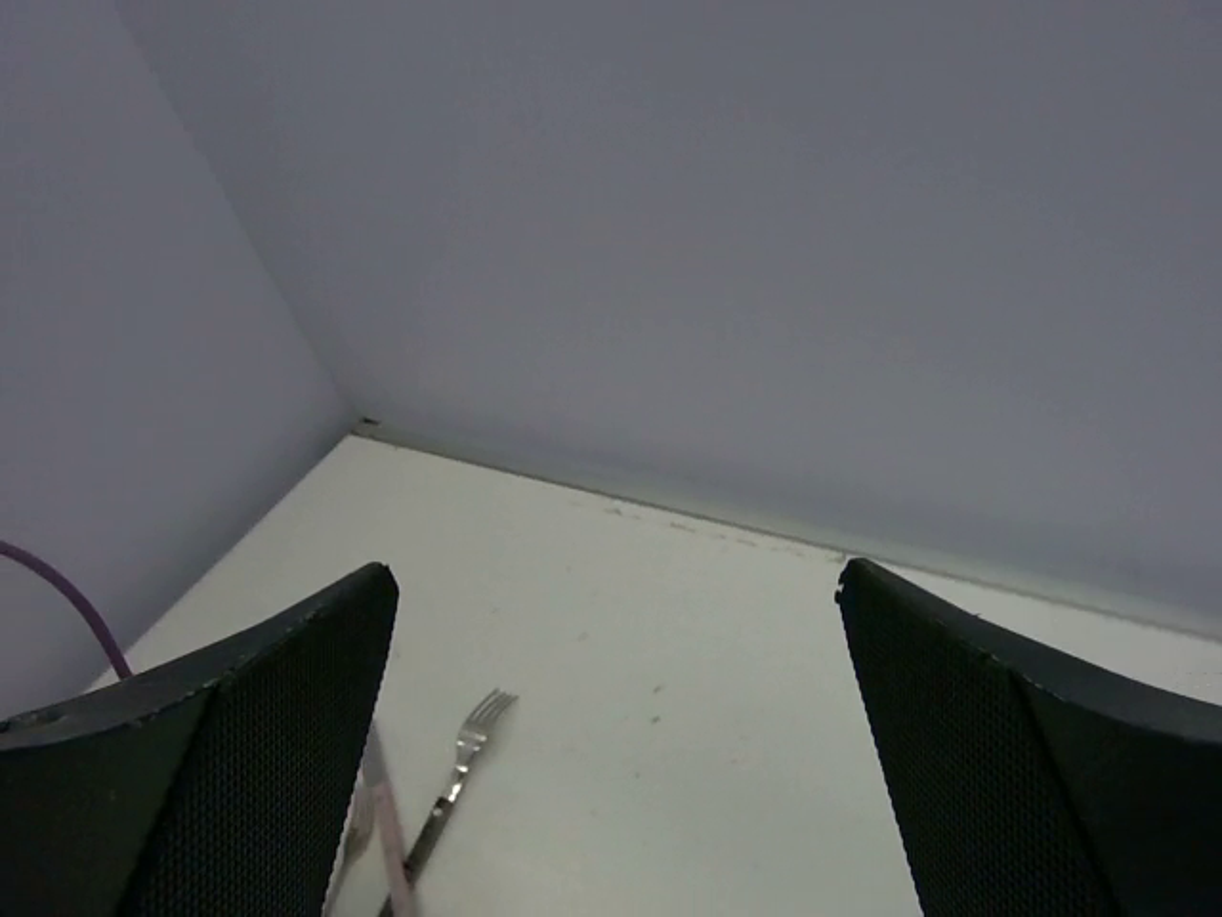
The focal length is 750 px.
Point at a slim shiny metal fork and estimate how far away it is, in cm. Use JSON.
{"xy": [478, 726], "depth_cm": 60.8}
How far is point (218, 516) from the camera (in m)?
0.898
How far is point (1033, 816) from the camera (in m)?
0.080
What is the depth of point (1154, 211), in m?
0.407
